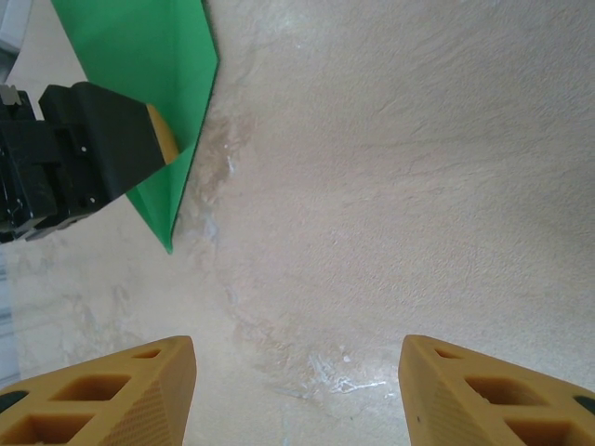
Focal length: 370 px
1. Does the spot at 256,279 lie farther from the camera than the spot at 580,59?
yes
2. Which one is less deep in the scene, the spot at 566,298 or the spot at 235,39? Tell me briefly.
That's the spot at 566,298.
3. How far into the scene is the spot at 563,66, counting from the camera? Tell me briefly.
111 millimeters from the camera.
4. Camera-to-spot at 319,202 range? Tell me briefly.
Estimated at 175 millimeters.
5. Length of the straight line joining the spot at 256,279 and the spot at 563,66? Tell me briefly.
Just about 164 millimeters.
